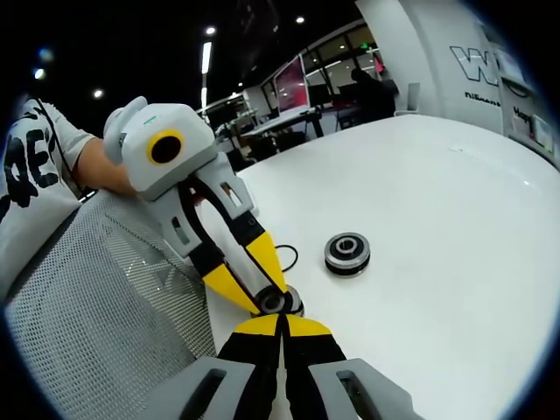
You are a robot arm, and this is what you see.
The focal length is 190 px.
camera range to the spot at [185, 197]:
140mm
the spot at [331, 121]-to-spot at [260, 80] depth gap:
2075mm
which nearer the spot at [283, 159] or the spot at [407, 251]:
The spot at [407, 251]
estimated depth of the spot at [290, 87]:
620mm
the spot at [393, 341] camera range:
92mm
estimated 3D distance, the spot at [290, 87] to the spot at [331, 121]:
1121mm
